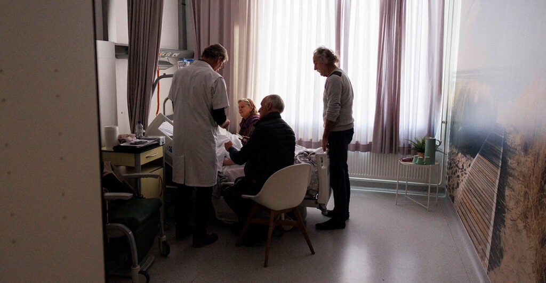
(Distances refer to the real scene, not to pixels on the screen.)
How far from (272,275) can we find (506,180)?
148 centimetres

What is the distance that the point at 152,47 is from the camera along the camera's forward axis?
3625 millimetres

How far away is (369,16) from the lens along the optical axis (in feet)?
15.0

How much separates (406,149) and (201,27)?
8.93ft

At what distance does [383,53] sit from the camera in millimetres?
4484

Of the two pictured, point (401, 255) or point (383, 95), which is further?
point (383, 95)

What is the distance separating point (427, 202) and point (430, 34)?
5.75 ft

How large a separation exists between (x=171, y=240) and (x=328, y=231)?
1.27 metres

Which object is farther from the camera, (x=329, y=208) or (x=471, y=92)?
(x=329, y=208)

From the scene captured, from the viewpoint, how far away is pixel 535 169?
5.49 feet

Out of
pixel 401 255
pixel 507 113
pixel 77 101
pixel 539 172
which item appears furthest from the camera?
pixel 401 255

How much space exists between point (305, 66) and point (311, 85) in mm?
220

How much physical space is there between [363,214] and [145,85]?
7.53 feet

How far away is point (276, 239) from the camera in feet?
10.9

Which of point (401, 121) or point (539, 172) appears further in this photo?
point (401, 121)

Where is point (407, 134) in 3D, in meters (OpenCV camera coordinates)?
(1.46, -0.07, 4.61)

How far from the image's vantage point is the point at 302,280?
2.66 m

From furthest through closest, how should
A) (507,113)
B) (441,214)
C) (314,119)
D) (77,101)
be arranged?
(314,119), (441,214), (507,113), (77,101)

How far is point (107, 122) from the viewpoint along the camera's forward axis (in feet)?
11.7

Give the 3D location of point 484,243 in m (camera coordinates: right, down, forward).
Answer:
(1.23, 0.60, 2.47)

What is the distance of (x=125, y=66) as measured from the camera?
3.90 meters

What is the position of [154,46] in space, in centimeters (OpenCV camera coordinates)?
(-101, -82, 363)

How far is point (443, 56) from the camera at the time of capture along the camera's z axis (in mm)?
4445
